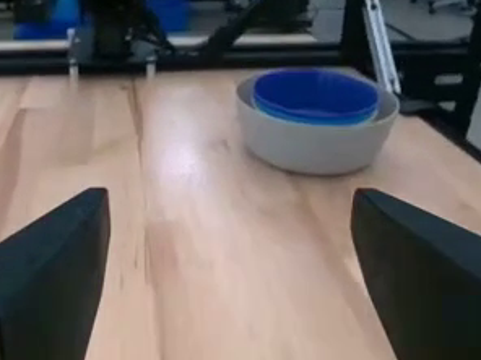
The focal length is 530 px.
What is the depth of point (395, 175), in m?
0.50
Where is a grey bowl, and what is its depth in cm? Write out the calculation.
Pixel: (314, 146)
Endpoints: (239, 122), (389, 132)
Size in pixels = √((389 - 239)² + (132 - 122)²) = 150 px
Real size ≈ 13.8 cm
Distance from the camera = focal length · real size / size in pixels = 530 · 13.8 / 150 = 48.8 cm
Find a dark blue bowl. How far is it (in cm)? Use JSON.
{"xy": [316, 94], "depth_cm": 56.0}
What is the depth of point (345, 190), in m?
0.47
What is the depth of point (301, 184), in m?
0.48
